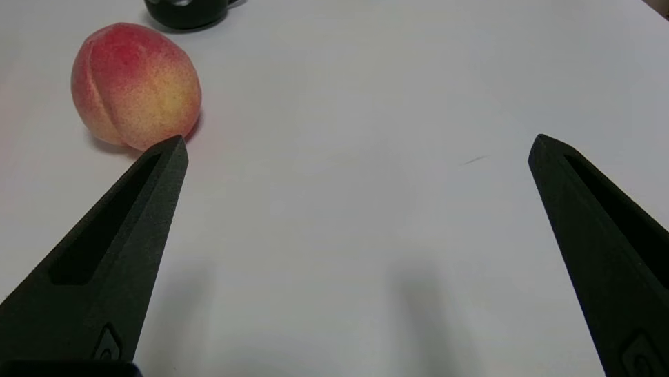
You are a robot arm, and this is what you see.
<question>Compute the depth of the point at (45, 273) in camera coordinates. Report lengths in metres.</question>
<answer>0.084 m</answer>
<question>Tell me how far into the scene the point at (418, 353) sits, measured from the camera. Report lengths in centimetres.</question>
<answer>20.6 cm</answer>
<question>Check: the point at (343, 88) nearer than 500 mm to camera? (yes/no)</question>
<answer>yes</answer>
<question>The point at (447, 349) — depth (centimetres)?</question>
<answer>20.7 cm</answer>
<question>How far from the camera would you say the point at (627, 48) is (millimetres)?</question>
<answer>391 mm</answer>
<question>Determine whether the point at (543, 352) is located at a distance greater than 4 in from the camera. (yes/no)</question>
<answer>yes</answer>
